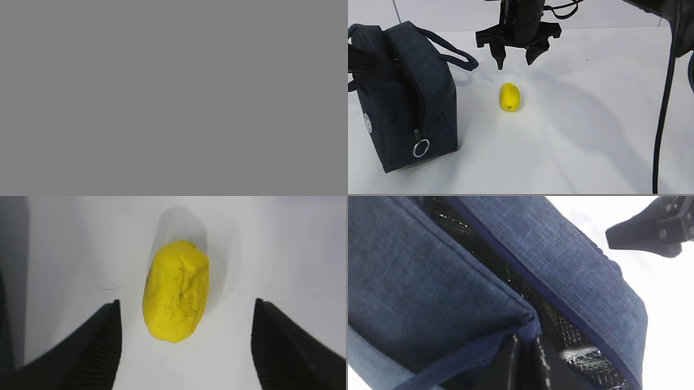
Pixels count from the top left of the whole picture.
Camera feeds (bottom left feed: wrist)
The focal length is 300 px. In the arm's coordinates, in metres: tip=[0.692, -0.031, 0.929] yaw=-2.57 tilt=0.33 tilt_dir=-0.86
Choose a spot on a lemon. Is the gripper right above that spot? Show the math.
Lemon: at (176, 289)
Where the gripper would land: (189, 288)
Gap right in the picture ≈ -0.007 m
Gap up in the picture ≈ 0.000 m
Picture right, in the arm's axes = (cos(yaw), sin(yaw)) = (cos(-2.57), sin(-2.57)) = (-0.841, -0.541)
Picture up, in the arm's axes = (-sin(yaw), cos(yaw)) = (0.541, -0.841)
Move = gap right × picture right + gap up × picture up = -0.007 × (-0.841, -0.541) + 0.000 × (0.541, -0.841) = (0.006, 0.004) m
Target = tip + move = (0.692, -0.031) + (0.006, 0.004) = (0.698, -0.027) m
Distance to move = √(0.006² + 0.004²) = 0.007 m
Lined up (within 0.02 m)? 0.007 < 0.02, so yes
